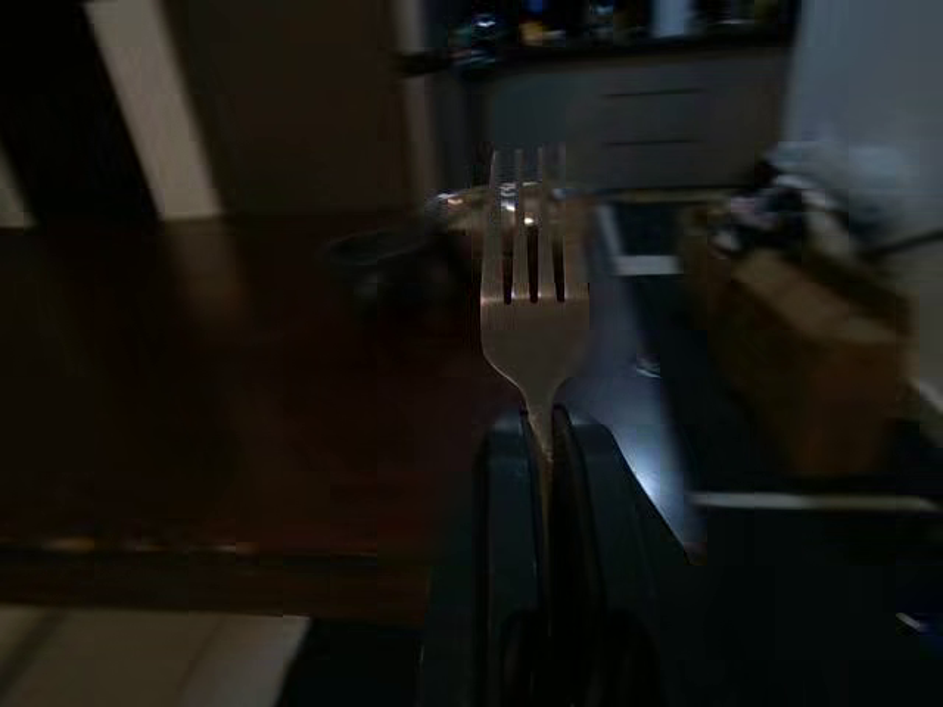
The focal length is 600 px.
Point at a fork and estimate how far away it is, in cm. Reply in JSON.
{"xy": [535, 332], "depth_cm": 12.1}
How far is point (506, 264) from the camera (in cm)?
13.6
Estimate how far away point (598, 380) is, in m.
0.374
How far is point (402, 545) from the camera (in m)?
0.272
